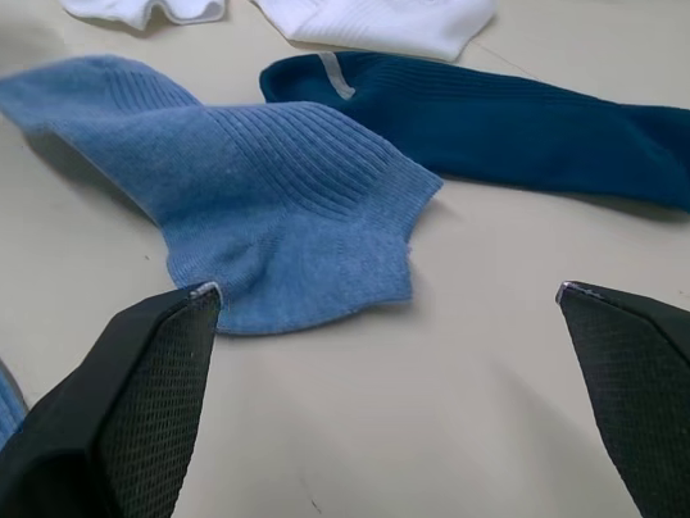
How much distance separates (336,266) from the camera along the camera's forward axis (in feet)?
0.584

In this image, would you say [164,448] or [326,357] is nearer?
[164,448]

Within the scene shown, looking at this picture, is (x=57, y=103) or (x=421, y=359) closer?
(x=421, y=359)

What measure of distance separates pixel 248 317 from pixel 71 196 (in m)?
0.094

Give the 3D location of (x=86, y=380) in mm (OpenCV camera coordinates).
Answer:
(-32, 15, 63)

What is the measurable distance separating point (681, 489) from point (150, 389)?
0.236ft

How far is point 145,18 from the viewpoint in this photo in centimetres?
27.6

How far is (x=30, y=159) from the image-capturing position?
0.209 metres

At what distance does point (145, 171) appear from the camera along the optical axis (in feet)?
0.587

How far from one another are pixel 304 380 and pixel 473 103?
0.508ft

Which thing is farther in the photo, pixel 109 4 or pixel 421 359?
pixel 109 4

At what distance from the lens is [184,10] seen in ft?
0.957

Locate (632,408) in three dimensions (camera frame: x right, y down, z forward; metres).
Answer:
(0.045, 0.023, 0.078)

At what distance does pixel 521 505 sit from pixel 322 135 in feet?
0.445

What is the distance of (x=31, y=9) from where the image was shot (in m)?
0.291

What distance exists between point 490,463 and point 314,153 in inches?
4.69

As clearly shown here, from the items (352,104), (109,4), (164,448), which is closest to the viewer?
(164,448)

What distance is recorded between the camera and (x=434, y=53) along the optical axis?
0.276 metres

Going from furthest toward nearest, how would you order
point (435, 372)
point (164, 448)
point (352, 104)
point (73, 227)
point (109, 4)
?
point (109, 4) > point (352, 104) > point (73, 227) > point (435, 372) > point (164, 448)

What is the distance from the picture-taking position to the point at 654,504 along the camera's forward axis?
0.236 feet

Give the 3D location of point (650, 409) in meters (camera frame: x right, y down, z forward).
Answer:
(0.045, 0.022, 0.073)

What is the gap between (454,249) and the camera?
192mm

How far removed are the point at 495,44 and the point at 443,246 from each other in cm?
16.7
